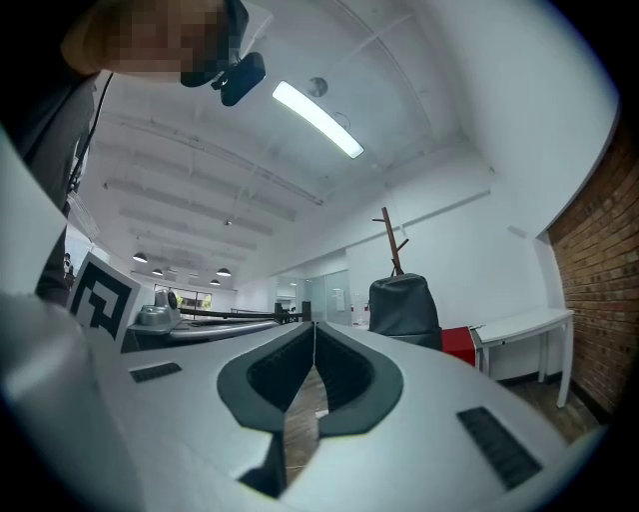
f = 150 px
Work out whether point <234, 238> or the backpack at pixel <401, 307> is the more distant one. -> point <234, 238>
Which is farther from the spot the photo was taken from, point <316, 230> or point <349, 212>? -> point <316, 230>
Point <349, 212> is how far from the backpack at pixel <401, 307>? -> 2.3 metres
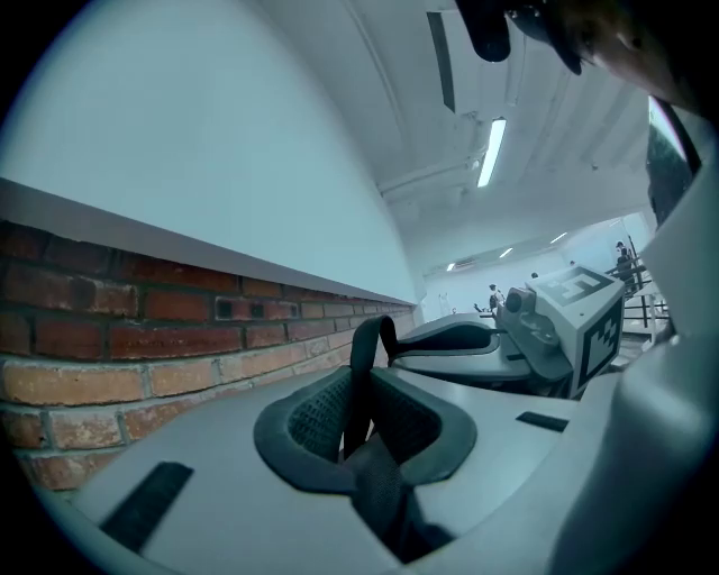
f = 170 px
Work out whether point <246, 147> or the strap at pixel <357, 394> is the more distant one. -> point <246, 147>
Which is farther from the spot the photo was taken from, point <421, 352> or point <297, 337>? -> point <297, 337>
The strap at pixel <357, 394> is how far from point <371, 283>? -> 0.6 metres
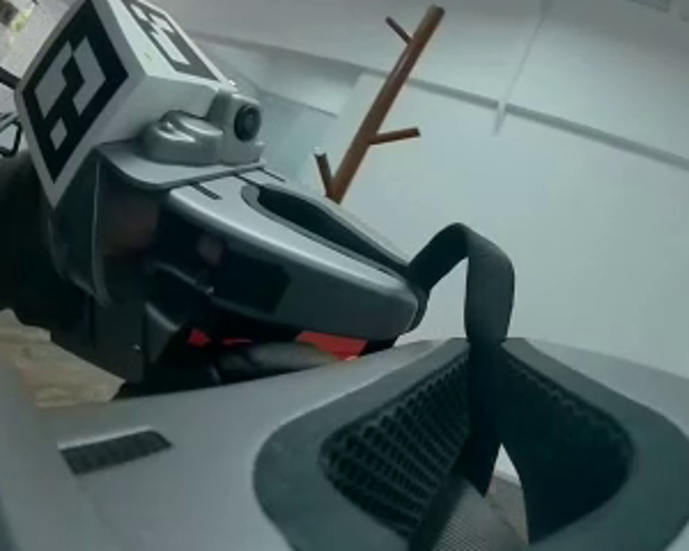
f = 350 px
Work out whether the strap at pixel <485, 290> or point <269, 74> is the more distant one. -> point <269, 74>
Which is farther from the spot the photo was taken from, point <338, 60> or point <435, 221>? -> point <338, 60>
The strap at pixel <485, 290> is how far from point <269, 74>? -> 4.8 metres
